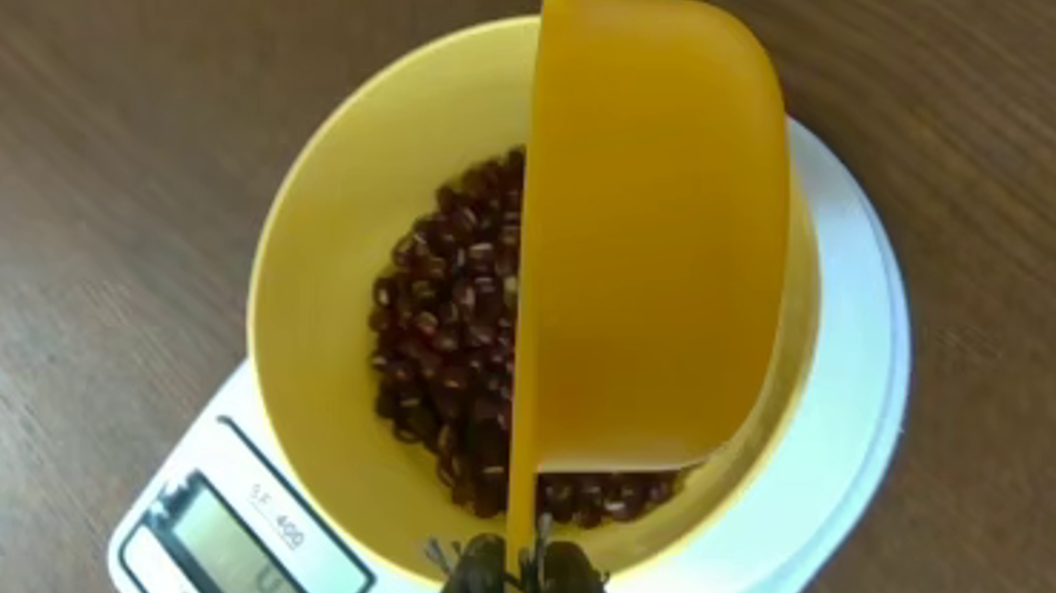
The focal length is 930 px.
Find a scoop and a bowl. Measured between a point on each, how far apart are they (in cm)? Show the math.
Scoop: at (653, 156), depth ≈ 10.7 cm
Bowl: at (439, 116), depth ≈ 22.3 cm
Offset in the image plane ≈ 4.2 cm
Depth offset = 22.3 - 10.7 = 11.6 cm
Distance = √(offset in the image plane² + depth offset²) = √(4.2² + 11.6²) = 12.3 cm
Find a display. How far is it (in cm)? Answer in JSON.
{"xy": [241, 571], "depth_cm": 25.6}
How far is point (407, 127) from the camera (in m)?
0.221
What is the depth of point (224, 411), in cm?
26.8
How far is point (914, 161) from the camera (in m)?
0.259
